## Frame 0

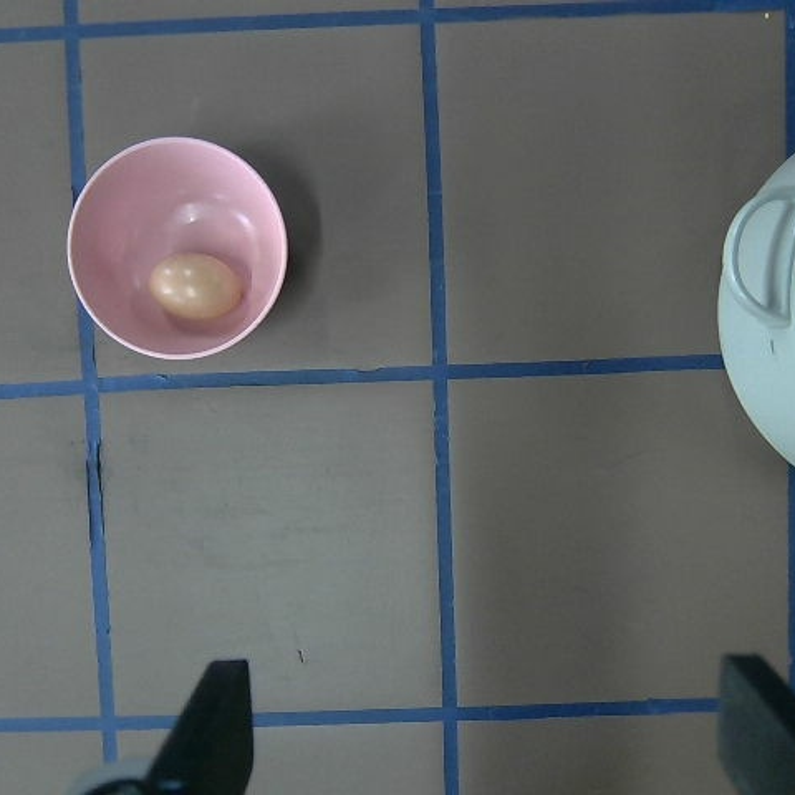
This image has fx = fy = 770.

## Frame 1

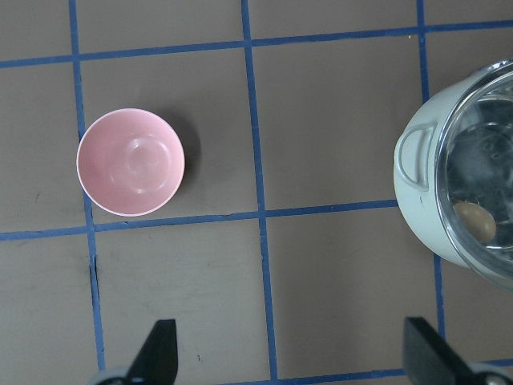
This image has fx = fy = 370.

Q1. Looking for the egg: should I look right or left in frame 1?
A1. right

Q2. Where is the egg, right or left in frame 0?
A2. left

